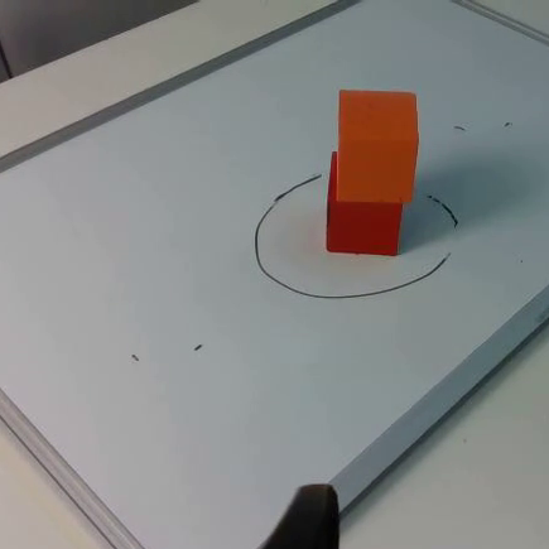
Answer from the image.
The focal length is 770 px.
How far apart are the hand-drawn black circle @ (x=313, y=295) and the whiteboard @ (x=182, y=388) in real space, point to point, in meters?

About 0.107 metres, straight-line.

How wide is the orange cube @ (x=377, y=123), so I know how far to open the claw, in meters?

I'd estimate 0.048 metres.

